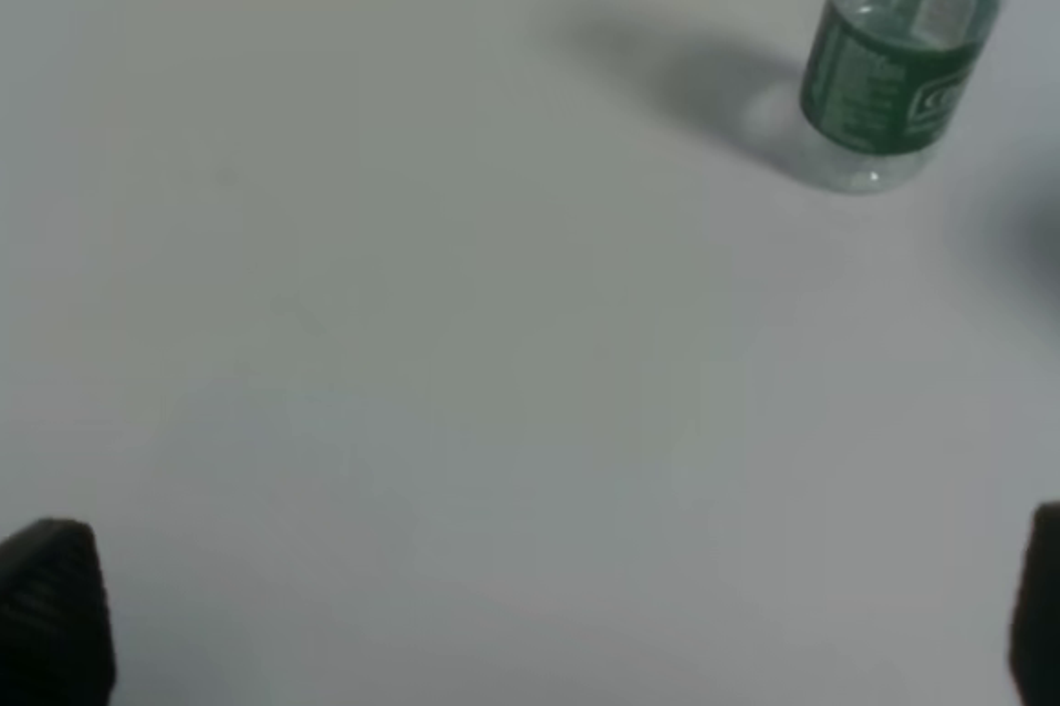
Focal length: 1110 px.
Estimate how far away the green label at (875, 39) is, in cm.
39.4
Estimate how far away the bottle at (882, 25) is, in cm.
38.4
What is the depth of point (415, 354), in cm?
40.6
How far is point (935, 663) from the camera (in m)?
0.333
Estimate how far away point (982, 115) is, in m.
0.478
